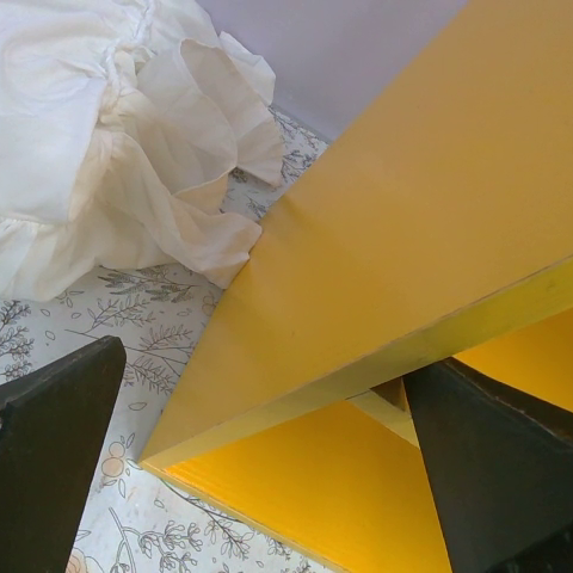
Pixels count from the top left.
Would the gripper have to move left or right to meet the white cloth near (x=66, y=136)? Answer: Should be left.
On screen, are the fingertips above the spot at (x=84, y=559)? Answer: Yep.
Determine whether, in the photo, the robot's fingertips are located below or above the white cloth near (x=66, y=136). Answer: In the photo, the robot's fingertips are below the white cloth near (x=66, y=136).
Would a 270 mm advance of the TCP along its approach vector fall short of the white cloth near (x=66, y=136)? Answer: Nope
